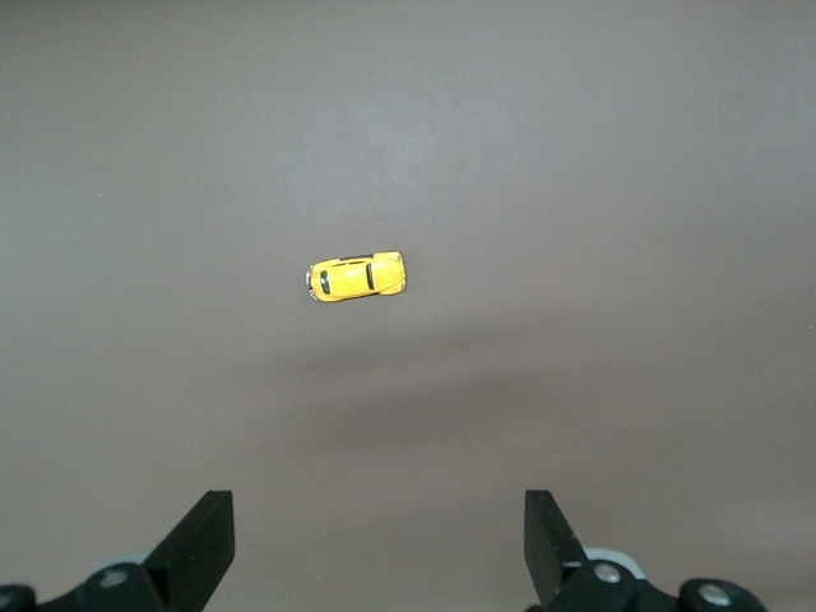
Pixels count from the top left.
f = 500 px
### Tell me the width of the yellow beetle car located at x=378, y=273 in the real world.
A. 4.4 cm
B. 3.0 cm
A

